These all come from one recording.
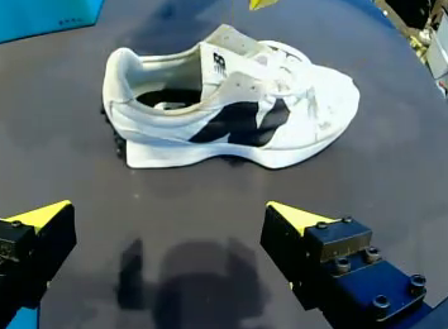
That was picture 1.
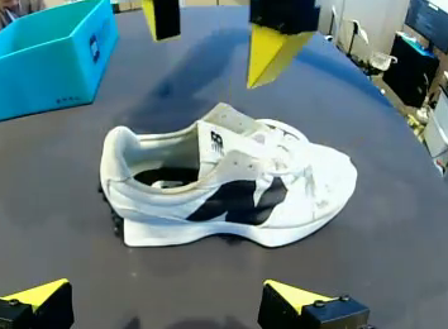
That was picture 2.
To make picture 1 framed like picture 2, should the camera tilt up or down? up
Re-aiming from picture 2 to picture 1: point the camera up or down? down
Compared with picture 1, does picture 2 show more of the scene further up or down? up
